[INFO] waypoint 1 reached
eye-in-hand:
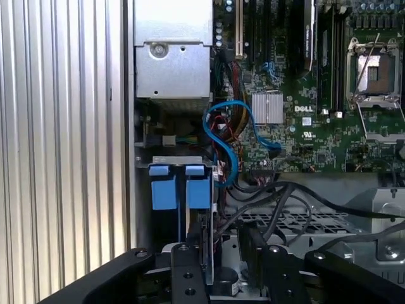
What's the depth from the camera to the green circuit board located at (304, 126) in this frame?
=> The camera is 14.3in from the green circuit board located at (304, 126).
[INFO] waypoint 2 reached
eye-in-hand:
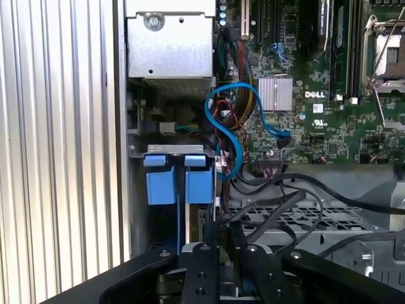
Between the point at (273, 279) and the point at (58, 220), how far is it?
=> roughly 14.2in
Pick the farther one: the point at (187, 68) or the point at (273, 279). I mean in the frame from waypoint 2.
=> The farther one is the point at (187, 68).
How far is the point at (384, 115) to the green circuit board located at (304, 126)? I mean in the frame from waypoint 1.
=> They're about 4.8in apart.
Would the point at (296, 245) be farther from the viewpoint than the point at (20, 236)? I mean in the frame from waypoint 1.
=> No
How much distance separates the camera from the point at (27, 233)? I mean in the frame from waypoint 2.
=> Depth: 14.1in.
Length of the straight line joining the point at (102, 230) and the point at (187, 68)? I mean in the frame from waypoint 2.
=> roughly 11.0in
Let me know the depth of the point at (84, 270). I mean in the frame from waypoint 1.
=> Its depth is about 14.9in.
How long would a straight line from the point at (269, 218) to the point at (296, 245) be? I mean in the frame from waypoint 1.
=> Close to 2.6in.
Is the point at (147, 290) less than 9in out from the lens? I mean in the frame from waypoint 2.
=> Yes
